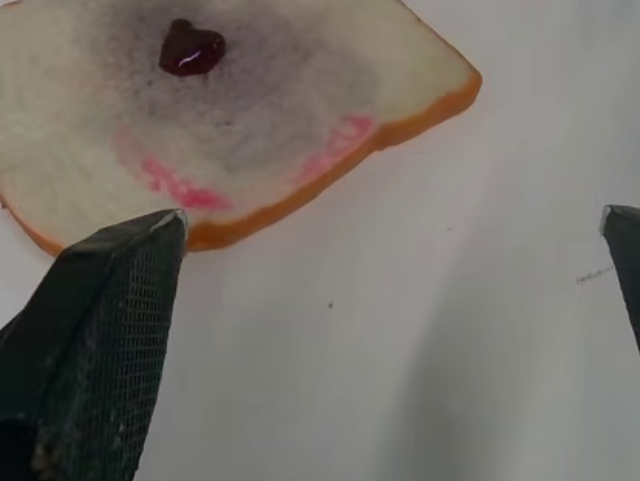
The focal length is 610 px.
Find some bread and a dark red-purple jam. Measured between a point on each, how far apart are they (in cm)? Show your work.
Bread: at (87, 138), depth ≈ 15.8 cm
Dark red-purple jam: at (194, 50), depth ≈ 17.6 cm
Gap in the image plane ≈ 3.5 cm
Depth gap = 17.6 - 15.8 = 1.8 cm
Total distance = sqrt(gap in the image plane^2 + depth gap^2) = sqrt(3.5^2 + 1.8^2) = 3.9 cm
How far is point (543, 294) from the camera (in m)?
0.163
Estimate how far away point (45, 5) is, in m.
0.178
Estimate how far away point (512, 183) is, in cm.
18.1
